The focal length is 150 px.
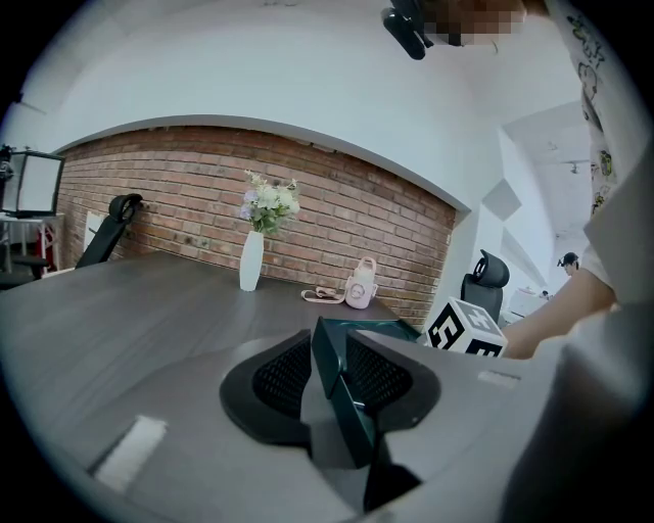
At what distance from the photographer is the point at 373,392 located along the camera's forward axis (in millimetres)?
72

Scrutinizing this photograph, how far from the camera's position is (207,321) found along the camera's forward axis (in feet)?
0.955

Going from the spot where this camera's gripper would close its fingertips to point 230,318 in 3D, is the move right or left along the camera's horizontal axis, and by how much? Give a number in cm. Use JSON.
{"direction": "left", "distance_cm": 25.2}

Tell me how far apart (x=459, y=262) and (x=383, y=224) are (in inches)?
22.92

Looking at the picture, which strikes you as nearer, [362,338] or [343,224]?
[362,338]

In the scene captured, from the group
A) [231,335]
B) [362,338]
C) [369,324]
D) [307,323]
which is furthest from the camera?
[307,323]

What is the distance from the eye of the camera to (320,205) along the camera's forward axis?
70.9cm

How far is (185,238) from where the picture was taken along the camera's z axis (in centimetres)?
60.5

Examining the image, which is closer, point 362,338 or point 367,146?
point 362,338

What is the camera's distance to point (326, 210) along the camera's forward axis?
71.9cm

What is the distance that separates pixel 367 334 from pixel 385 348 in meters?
0.026

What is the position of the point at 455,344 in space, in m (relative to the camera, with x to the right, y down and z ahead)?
(0.134, 0.092, 0.123)

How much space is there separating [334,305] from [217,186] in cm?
76.2

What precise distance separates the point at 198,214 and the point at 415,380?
90.1 centimetres

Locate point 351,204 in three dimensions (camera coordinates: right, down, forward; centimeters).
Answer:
(11.2, -26.4, 73.6)

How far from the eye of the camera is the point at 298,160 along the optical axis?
2.147 feet

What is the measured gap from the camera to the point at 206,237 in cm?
62.9

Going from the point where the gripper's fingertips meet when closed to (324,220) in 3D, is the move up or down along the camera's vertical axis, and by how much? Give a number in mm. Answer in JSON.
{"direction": "up", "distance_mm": 235}

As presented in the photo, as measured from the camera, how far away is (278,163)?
2.097 feet

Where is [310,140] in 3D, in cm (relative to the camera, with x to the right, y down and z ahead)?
(-8.2, -53.4, 59.8)

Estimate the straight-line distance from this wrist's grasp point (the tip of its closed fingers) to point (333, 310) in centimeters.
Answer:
45.5

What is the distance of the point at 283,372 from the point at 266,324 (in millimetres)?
333

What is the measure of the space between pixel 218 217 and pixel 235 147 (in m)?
0.349

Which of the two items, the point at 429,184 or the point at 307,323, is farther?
the point at 429,184

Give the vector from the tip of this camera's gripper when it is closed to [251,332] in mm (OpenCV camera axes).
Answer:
(-181, 116, 201)

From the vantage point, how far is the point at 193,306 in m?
0.315

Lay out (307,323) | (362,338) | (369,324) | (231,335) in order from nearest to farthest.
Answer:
(362,338) < (231,335) < (369,324) < (307,323)
